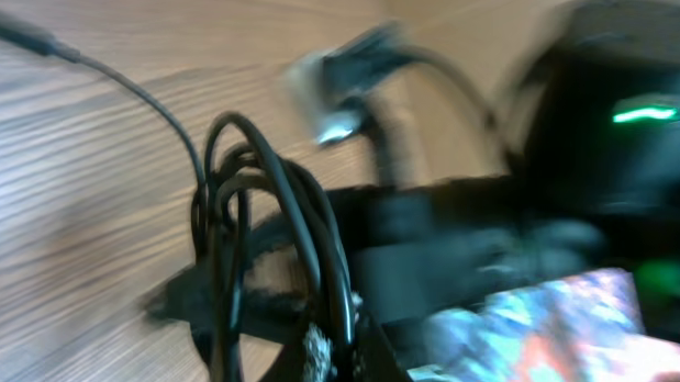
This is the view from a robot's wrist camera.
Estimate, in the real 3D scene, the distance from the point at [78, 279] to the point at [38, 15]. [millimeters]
210
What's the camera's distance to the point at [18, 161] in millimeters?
258
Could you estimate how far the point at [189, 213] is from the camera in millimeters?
363
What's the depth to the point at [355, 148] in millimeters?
655
